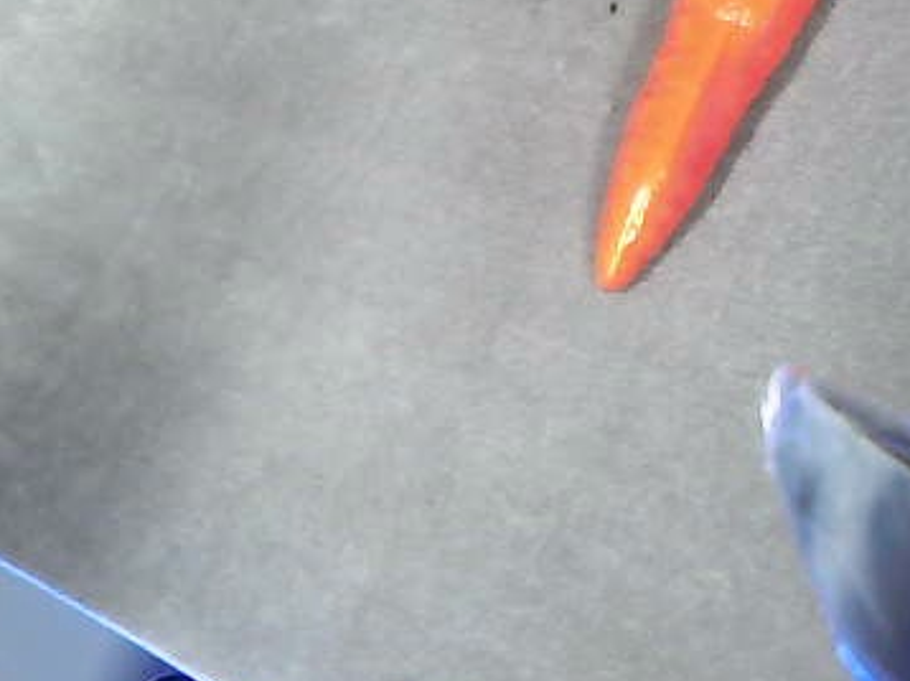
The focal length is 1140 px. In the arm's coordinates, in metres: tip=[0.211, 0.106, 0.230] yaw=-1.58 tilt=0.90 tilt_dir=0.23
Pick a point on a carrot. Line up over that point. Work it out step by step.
Carrot: at (720, 69)
Spot straight below the gripper: (600, 635)
Gap right in the picture ≈ 0.055 m
Gap up in the picture ≈ 0.155 m
Picture right, in the arm's axes = (cos(yaw), sin(yaw)) = (cos(-1.58), sin(-1.58)) = (-0.009, -1.000)
Picture up, in the arm's axes = (-sin(yaw), cos(yaw)) = (1.000, -0.009)
Move = gap right × picture right + gap up × picture up = 0.055 × (-0.009, -1.000) + 0.155 × (1.000, -0.009) = (0.155, -0.056) m
New position = tip + move = (0.211, 0.106) + (0.155, -0.056) = (0.366, 0.050) m
Distance to move = √(0.155² + (-0.056)²) = 0.165 m
Lined up to begin with (within 0.02 m)? 0.165 ≥ 0.02, so no
